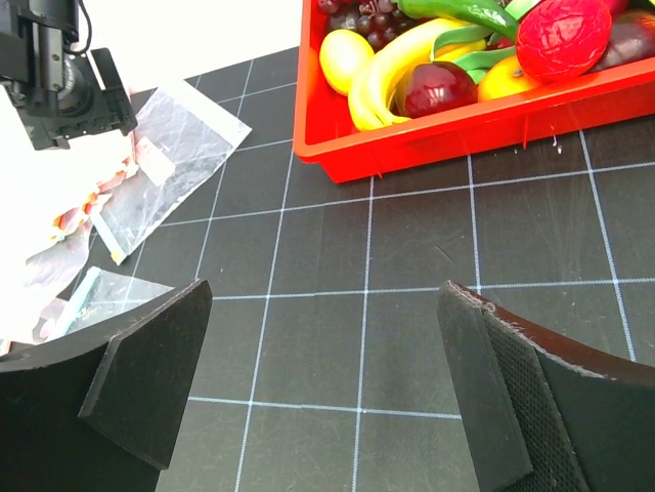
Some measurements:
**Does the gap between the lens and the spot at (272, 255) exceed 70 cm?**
nope

